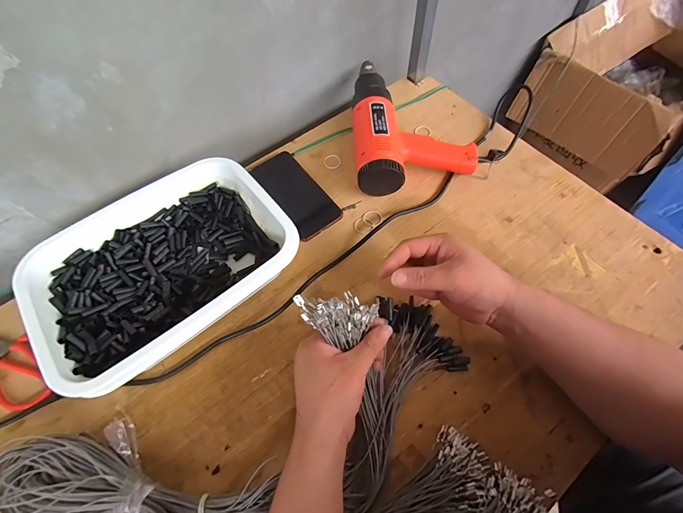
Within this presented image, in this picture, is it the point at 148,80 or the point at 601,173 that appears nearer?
the point at 148,80

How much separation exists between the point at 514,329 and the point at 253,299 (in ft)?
1.070

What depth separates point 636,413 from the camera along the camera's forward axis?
1.103ft

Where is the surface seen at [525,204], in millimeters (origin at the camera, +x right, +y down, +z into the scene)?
(286, -81, 516)

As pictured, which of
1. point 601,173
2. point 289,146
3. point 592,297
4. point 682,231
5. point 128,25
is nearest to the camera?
point 128,25

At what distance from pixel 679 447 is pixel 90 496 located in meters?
0.572

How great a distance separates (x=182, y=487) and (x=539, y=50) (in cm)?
142.4

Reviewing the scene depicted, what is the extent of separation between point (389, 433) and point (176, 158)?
517 mm

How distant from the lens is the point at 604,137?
102.8cm

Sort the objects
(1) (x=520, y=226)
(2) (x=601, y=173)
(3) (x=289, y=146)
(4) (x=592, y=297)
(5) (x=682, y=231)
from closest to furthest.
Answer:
1. (4) (x=592, y=297)
2. (1) (x=520, y=226)
3. (3) (x=289, y=146)
4. (2) (x=601, y=173)
5. (5) (x=682, y=231)

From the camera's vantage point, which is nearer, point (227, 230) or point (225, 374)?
point (225, 374)

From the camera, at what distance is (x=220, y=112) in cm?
55.9

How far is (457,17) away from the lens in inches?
30.20

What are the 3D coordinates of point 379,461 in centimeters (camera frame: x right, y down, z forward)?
(4.1, 21.8, 36.7)

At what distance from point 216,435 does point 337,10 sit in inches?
25.49

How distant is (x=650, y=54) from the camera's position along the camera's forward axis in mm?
1303

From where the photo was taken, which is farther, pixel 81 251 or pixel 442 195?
pixel 442 195

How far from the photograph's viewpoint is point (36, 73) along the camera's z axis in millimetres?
387

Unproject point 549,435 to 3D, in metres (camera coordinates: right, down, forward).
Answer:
(0.233, 0.200, 0.379)

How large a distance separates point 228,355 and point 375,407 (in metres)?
0.195

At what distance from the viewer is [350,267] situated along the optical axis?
484 mm

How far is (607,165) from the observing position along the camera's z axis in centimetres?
105.2

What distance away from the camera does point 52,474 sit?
0.344 meters
